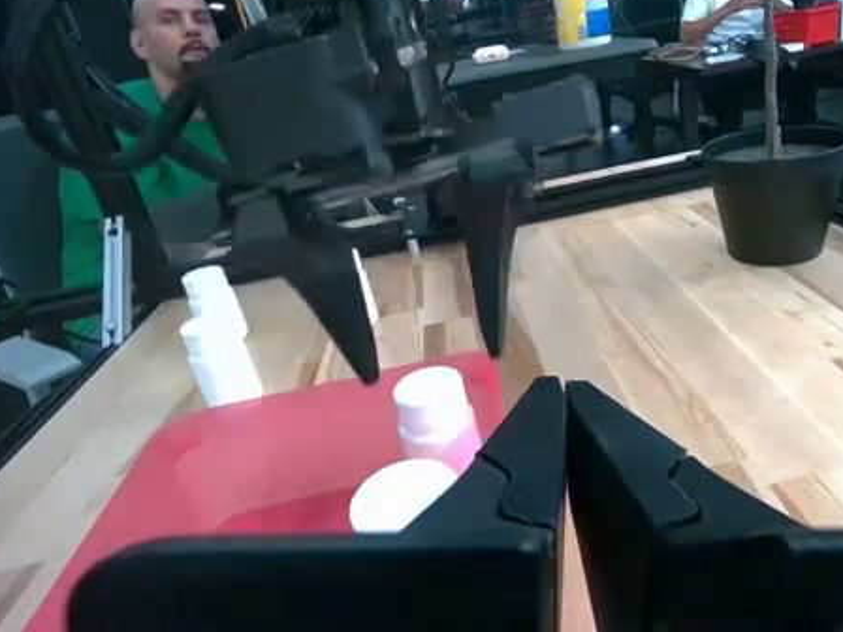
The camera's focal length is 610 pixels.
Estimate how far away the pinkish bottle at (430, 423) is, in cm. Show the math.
True size ~ 4.0 cm
Edges: (398, 431), (473, 413)
Size in the image = sqrt((473 - 398)**2 + (431 - 413)**2) = 77 px
Distance from the camera = focal length * true size / size in the image = 610 * 4.0 / 77 = 31.7 cm
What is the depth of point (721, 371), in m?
0.408
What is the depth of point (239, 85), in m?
0.178
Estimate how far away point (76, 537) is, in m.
0.366
